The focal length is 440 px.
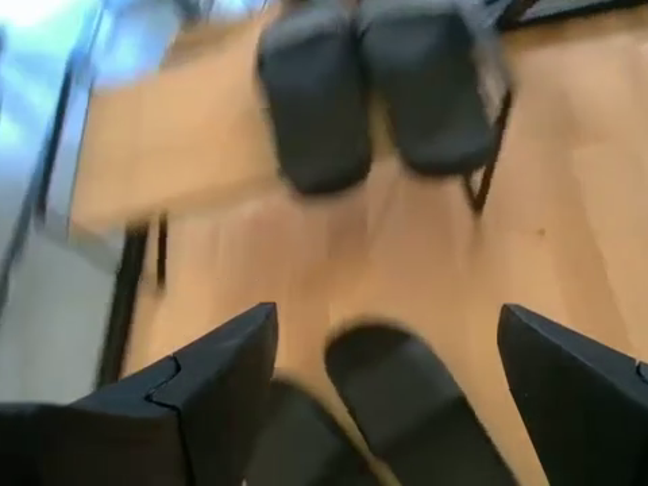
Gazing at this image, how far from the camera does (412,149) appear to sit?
32.5 centimetres

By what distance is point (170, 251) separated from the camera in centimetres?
56.8

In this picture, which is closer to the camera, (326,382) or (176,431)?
(176,431)

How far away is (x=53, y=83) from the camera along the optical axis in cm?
245.4

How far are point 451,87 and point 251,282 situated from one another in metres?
0.31

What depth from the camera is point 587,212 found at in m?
0.44

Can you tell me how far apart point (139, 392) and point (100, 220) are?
40.2cm

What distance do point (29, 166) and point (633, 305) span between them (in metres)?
2.53

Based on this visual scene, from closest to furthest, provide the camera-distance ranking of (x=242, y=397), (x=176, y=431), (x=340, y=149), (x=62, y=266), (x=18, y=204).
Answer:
(x=176, y=431) → (x=242, y=397) → (x=340, y=149) → (x=62, y=266) → (x=18, y=204)

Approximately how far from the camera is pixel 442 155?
0.32m

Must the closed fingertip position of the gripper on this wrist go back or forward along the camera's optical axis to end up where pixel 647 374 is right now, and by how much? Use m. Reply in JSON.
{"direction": "back", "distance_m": 0.043}

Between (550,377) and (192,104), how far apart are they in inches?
18.05

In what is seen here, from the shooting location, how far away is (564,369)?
0.08m

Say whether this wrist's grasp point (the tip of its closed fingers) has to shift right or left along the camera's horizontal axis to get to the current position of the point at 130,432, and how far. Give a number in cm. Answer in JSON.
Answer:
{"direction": "left", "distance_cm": 3.7}

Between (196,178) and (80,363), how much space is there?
149.7 centimetres

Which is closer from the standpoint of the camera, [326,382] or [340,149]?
[340,149]

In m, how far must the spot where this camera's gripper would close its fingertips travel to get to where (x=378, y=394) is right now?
0.28

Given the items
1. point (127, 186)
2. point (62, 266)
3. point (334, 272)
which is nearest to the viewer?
point (127, 186)

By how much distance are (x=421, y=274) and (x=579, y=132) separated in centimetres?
25.3

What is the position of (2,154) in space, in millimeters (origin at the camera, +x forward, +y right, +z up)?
(2283, -1619, 446)

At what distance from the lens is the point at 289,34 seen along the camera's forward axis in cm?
38.3

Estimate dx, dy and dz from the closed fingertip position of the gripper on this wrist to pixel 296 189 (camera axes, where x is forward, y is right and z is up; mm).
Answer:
(242, -38, 63)

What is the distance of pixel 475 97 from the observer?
12.98 inches

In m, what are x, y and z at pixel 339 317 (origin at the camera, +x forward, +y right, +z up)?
(0.467, 0.017, -0.080)

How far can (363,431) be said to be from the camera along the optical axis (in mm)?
361

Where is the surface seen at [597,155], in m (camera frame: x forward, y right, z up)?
(0.470, 0.307, 0.098)

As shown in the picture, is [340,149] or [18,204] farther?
[18,204]
